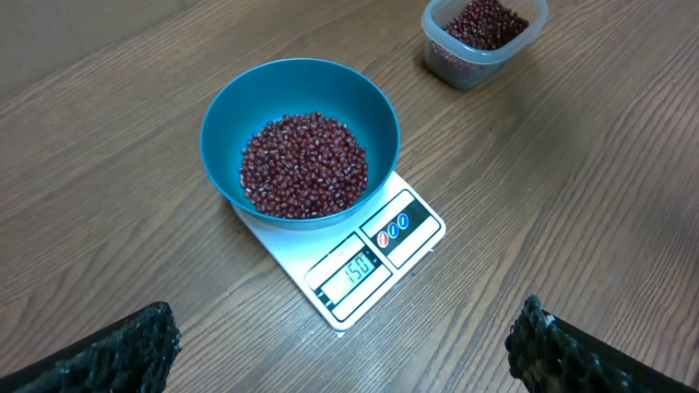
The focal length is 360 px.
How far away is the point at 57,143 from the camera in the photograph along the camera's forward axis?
0.40 meters

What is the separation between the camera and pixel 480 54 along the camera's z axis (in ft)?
1.29

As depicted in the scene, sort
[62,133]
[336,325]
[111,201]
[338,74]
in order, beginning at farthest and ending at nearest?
[62,133] → [111,201] → [338,74] → [336,325]

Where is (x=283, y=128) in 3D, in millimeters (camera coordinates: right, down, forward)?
(-68, -70, 358)

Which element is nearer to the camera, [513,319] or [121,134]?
[513,319]

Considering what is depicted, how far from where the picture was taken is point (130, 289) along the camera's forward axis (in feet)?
1.08

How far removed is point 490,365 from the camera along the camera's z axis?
1.051ft

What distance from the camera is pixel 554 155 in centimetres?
43.0

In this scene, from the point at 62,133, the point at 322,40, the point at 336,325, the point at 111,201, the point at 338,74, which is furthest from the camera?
the point at 322,40

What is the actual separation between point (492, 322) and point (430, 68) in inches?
12.65

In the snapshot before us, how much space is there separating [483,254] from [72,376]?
0.36 meters

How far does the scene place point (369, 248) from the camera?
1.129 ft

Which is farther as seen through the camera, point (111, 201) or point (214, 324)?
point (111, 201)

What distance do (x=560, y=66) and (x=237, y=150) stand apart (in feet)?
1.51

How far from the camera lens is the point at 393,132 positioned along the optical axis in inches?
12.35

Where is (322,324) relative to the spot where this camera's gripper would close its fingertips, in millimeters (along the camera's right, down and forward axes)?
(-25, 84, 232)

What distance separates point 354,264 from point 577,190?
0.28 m

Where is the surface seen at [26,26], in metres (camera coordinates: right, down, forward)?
(-0.437, -0.230, 0.474)

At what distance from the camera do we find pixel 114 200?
370mm

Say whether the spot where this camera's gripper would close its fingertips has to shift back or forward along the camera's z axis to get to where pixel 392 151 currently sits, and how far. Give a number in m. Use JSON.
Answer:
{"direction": "forward", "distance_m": 0.214}

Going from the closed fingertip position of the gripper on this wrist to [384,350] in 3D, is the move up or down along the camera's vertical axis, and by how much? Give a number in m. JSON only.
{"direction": "down", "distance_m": 0.105}

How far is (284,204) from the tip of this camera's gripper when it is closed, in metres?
0.23

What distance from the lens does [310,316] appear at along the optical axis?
0.33 meters

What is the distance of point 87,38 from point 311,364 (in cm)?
50.8

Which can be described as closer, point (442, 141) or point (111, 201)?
point (111, 201)

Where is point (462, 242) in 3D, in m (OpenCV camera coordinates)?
(0.117, 0.047, 0.372)

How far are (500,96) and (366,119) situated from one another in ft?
0.73
